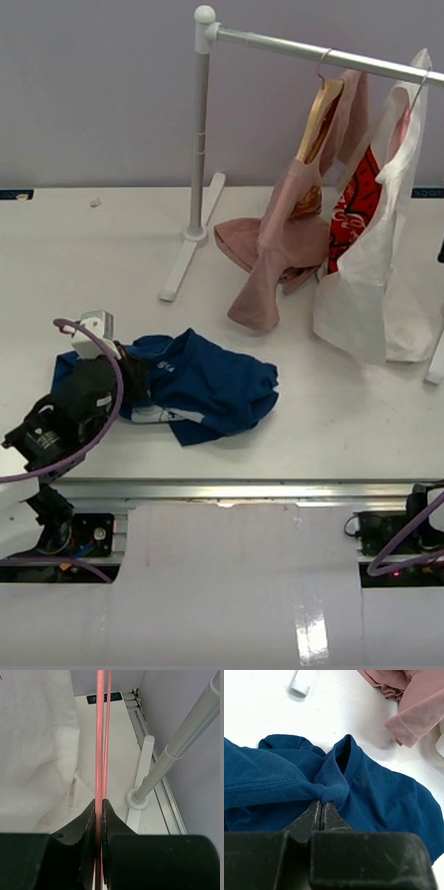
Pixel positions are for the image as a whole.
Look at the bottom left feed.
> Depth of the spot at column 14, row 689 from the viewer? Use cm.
20.0
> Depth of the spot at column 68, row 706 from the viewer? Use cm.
33.7
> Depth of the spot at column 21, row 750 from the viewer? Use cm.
23.3
